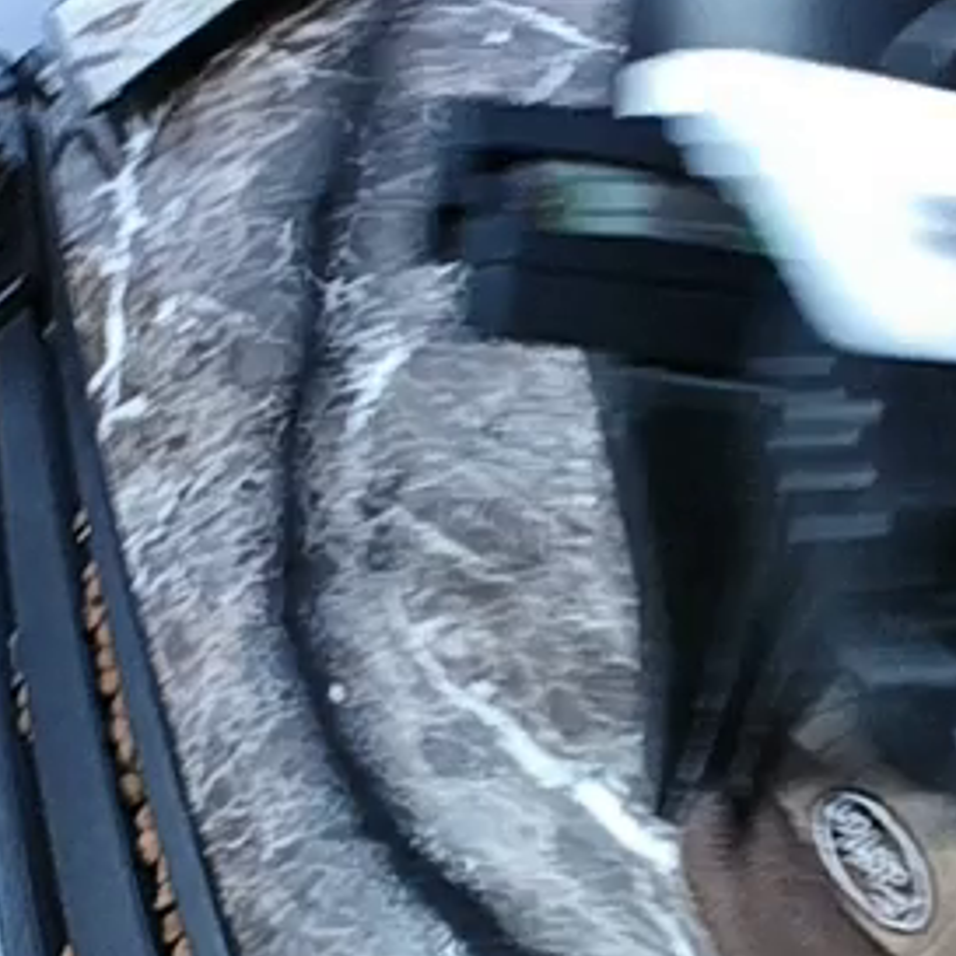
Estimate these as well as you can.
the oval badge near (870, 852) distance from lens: 18 centimetres
